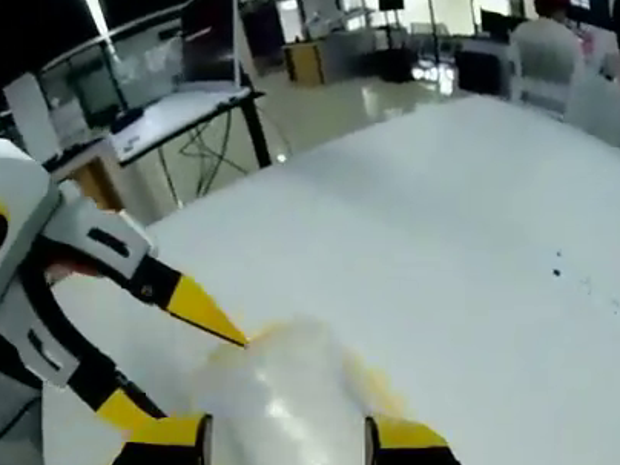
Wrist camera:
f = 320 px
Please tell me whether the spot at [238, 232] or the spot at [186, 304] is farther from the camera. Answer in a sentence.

Between the spot at [238, 232] and the spot at [186, 304], the more distant from the lens is the spot at [238, 232].

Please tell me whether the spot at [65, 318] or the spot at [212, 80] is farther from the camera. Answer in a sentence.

Between the spot at [65, 318] and the spot at [212, 80], the more distant from the lens is the spot at [212, 80].

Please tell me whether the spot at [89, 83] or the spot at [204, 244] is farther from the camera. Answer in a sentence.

Between the spot at [89, 83] and the spot at [204, 244], the more distant from the lens is the spot at [89, 83].

